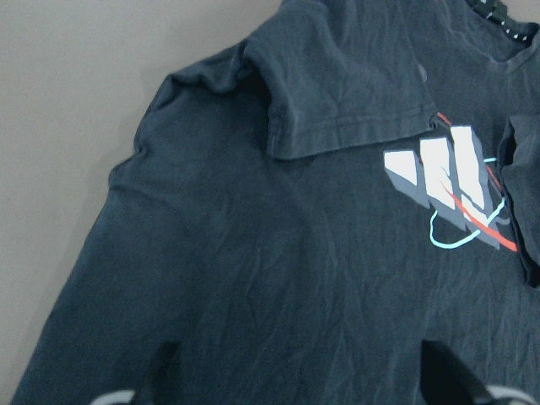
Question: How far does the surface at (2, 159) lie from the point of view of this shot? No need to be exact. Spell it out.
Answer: Twenty-one centimetres

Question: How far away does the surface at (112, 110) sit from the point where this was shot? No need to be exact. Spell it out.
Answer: Twenty-five centimetres

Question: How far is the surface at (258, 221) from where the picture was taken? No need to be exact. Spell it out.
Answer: Twenty-six centimetres

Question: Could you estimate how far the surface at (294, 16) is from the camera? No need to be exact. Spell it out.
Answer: Twenty-nine centimetres

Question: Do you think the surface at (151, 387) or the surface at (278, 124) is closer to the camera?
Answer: The surface at (151, 387)

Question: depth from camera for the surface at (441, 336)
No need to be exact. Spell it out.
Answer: Thirty-two centimetres

